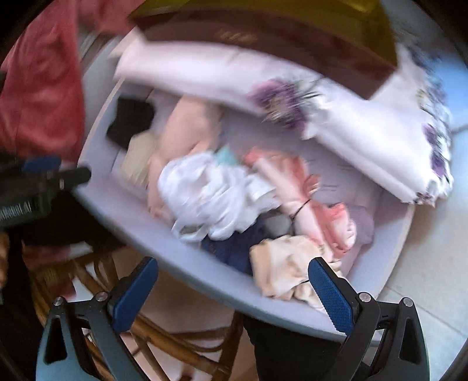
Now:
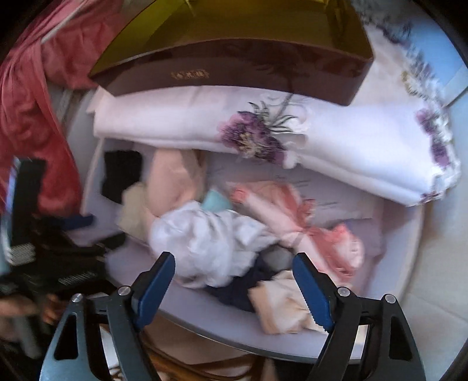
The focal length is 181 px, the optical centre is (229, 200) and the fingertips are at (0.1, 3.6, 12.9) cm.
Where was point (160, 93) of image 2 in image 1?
[199, 46]
